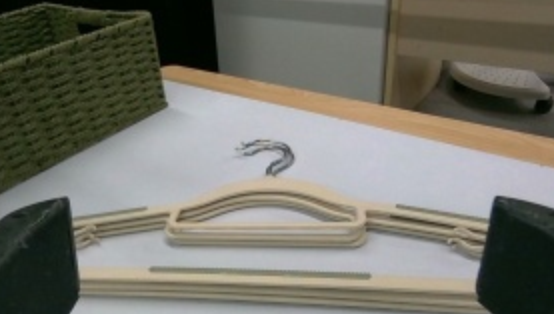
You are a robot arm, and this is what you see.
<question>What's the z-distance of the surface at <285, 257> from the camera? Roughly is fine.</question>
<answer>32cm</answer>
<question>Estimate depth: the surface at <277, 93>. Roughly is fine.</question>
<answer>64cm</answer>
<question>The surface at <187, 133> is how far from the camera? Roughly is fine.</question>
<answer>51cm</answer>
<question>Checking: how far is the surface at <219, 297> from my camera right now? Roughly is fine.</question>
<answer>28cm</answer>
